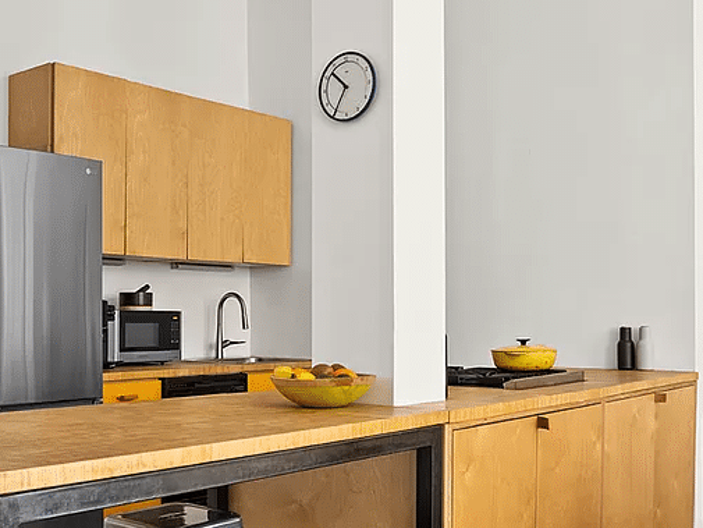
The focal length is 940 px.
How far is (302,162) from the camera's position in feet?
19.9

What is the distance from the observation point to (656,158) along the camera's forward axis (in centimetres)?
480

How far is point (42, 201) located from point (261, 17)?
274cm

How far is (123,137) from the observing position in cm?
481

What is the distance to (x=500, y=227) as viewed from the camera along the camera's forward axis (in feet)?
17.5

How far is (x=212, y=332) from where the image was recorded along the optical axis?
232 inches

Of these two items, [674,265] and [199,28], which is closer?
[674,265]

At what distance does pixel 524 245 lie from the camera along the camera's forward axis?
525 cm

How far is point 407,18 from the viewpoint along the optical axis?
2955mm

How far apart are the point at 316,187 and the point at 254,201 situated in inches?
106

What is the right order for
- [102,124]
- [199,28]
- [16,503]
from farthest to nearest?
[199,28] > [102,124] > [16,503]

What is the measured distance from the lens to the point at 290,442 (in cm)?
211

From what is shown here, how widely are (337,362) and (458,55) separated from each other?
3.07m

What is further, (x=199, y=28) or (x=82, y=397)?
(x=199, y=28)

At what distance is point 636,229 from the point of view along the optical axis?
486 cm

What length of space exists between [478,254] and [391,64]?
265cm

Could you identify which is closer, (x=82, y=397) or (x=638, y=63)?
(x=82, y=397)

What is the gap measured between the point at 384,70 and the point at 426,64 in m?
0.21

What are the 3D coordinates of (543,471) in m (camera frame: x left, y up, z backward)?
(-0.63, -0.69, -3.21)

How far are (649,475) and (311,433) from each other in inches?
92.7

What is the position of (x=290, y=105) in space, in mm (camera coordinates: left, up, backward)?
(412, 1024, -6154)

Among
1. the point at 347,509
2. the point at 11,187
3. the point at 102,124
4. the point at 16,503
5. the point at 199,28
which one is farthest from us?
the point at 199,28

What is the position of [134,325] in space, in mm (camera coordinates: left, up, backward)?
(1152, -323, -4870)
